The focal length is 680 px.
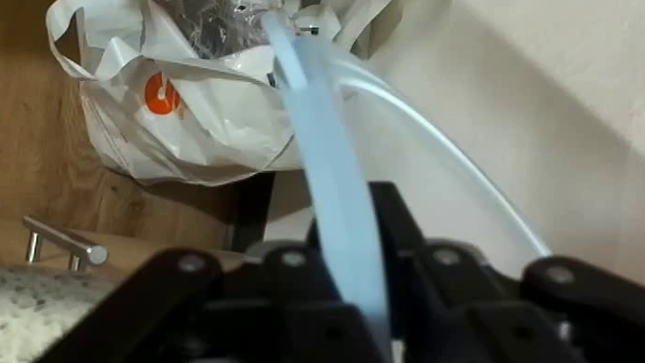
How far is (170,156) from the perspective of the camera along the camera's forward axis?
800 millimetres

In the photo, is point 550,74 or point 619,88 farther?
point 550,74

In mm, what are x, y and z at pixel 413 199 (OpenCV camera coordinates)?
(98, 20, 774)

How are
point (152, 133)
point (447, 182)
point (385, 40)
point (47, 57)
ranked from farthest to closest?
point (47, 57), point (385, 40), point (152, 133), point (447, 182)

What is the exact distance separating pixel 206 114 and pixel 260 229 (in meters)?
0.393

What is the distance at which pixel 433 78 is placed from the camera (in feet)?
2.596

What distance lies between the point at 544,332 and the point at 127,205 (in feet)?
3.206

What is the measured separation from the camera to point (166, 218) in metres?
1.057

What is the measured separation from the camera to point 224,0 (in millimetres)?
708

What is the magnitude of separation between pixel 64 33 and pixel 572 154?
527 millimetres

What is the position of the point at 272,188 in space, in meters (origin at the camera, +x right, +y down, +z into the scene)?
(-0.079, 0.011, 1.050)

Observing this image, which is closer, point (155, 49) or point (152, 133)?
point (155, 49)

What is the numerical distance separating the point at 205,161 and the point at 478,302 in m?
0.633

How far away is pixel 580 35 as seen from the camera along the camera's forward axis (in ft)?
2.098

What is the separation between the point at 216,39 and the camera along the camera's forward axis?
0.707 m

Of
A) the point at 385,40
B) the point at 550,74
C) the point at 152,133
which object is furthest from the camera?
the point at 385,40

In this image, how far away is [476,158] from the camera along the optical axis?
71.3cm

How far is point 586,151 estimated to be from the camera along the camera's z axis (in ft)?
2.008

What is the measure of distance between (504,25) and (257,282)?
64.9cm

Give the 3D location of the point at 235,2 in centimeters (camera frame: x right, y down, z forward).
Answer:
(-9.2, -18.9, 70.8)

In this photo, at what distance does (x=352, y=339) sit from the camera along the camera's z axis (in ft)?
0.323

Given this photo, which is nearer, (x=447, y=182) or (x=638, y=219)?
(x=638, y=219)
